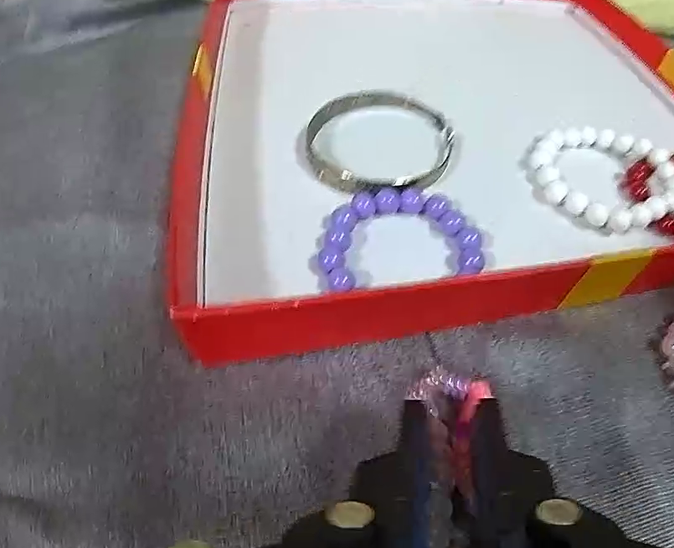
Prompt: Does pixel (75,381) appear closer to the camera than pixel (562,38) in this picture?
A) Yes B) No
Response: A) Yes

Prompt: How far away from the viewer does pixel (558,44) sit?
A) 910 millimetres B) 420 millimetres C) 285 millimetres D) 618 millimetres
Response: C) 285 millimetres

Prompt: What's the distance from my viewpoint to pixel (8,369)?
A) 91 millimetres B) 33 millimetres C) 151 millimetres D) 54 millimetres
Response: C) 151 millimetres

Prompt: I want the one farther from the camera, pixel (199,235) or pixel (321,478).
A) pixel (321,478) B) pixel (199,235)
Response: B) pixel (199,235)

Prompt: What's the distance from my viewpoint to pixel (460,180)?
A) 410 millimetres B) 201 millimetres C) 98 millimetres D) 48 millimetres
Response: B) 201 millimetres

